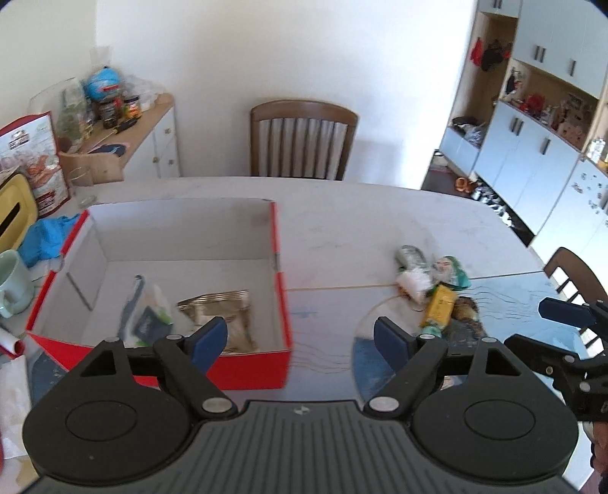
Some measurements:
1. what depth is the wooden chair at (301, 140) at
(Unit: cm) Use a full sentence.
From where the picture was taken, the wooden chair at (301, 140) is about 116.8 cm away.
2. what depth is the cluttered sideboard at (125, 133) at
(Unit: cm) Use a full sentence.
From where the picture was taken, the cluttered sideboard at (125, 133) is about 70.8 cm away.
3. what depth is the gold foil pouch at (224, 308) at
(Unit: cm) Use a full sentence.
From where the picture was taken, the gold foil pouch at (224, 308) is about 33.1 cm away.
4. what depth is the green wrapper at (452, 268) at
(Unit: cm) Use a full sentence.
From where the picture was taken, the green wrapper at (452, 268) is about 41.7 cm away.
5. what depth is the white wad at (412, 281) at
(Unit: cm) Use a full sentence.
From where the picture was taken, the white wad at (412, 281) is about 39.9 cm away.
6. what depth is the yellow packet at (440, 304) at
(Unit: cm) Use a full sentence.
From where the picture was taken, the yellow packet at (440, 304) is about 37.5 cm away.
7. Does the gap between the lens and the grey-and-white packet at (146, 315) exceed 40 cm?
no
